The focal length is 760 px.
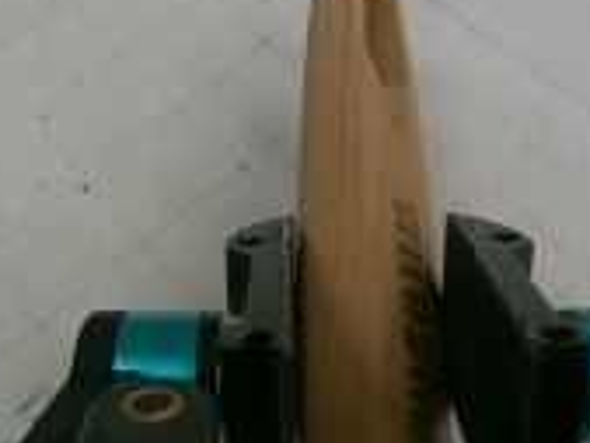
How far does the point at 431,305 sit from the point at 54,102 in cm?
9.9

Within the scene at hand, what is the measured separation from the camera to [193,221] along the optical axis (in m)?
0.143

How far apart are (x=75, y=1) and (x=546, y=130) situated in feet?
0.342

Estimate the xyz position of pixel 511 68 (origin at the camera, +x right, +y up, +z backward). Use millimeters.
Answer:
(44, 31, -156)

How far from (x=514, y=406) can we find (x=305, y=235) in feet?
0.106

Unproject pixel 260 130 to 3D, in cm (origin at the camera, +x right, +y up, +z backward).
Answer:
(-0.7, 1.8, -15.2)

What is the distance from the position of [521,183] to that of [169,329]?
8.7cm

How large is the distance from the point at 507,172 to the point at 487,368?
2.85 inches

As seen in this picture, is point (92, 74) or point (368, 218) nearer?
point (368, 218)

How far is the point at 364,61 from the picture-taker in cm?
10.5

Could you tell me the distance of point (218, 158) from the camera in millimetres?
149

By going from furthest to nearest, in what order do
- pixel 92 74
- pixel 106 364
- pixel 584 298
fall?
pixel 92 74
pixel 584 298
pixel 106 364

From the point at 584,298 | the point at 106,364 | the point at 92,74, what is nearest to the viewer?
the point at 106,364

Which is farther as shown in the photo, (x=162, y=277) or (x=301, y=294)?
(x=162, y=277)

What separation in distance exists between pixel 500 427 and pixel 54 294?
0.089 m

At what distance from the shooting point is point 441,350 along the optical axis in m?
0.091

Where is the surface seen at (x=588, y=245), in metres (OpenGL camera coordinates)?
(0.053, -0.005, -0.137)

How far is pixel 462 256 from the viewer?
0.295ft

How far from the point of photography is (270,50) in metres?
0.160

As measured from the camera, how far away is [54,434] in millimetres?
72

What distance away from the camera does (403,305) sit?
0.089 m

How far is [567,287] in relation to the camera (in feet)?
0.440
